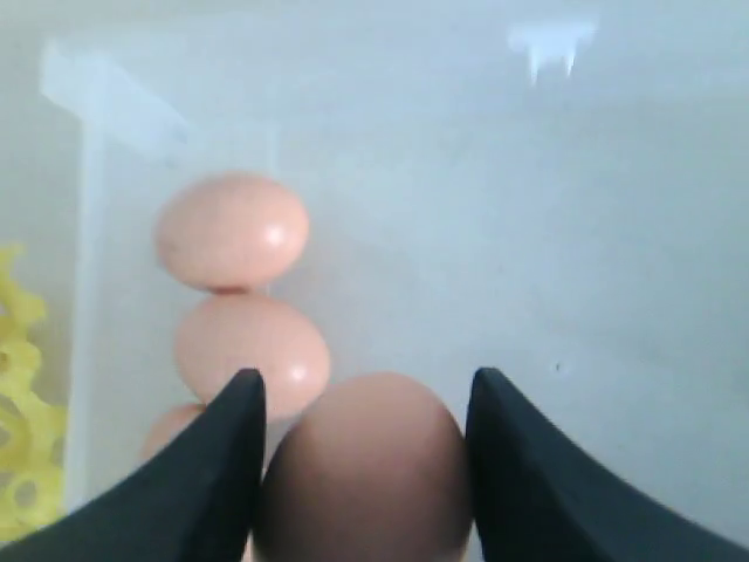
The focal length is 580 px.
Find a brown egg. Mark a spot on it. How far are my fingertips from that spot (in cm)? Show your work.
Where the fingertips would meet: pixel (370, 410), depth ≈ 12.0 cm
Brown egg: pixel (365, 485), depth ≈ 9.2 cm
Ahead = object depth - fingertip depth = 9.2 - 12.0 = -2.8 cm
Right of the fingertips ≈ -0.1 cm
Down from the fingertips ≈ 0.4 cm
Straight-line distance = √(ahead² + right² + down²) = √((-2.8)² + (-0.1)² + 0.4²) = 2.8 cm
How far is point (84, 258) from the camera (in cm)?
28.2
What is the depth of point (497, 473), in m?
0.097
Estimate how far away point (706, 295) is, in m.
0.214
